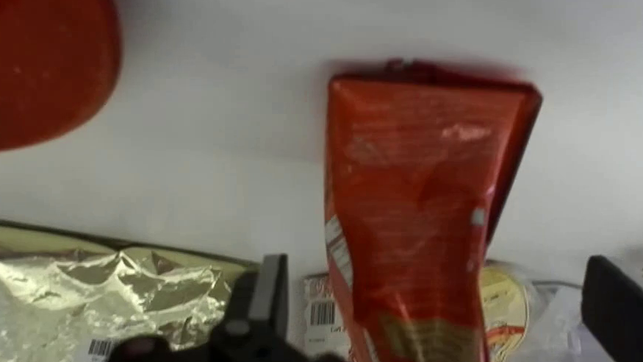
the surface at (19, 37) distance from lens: 5.9 inches
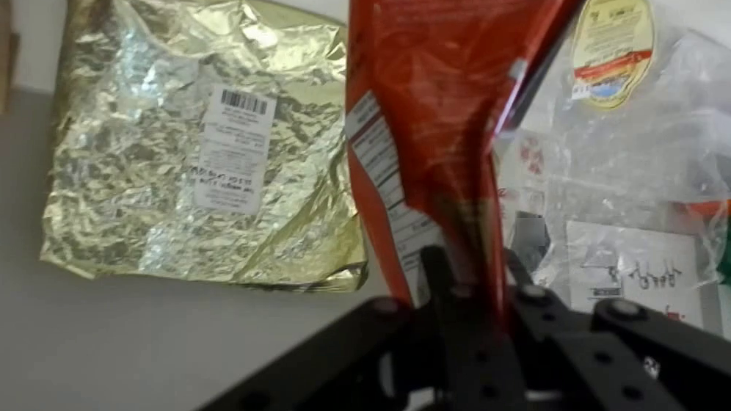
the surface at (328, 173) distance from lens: 20.2 inches
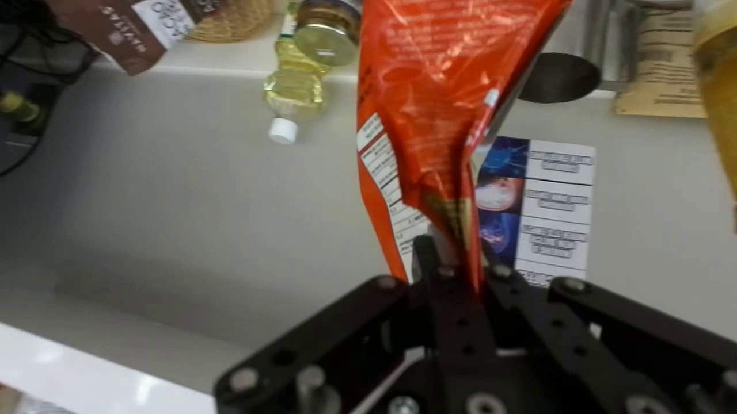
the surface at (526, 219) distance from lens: 17.6 inches
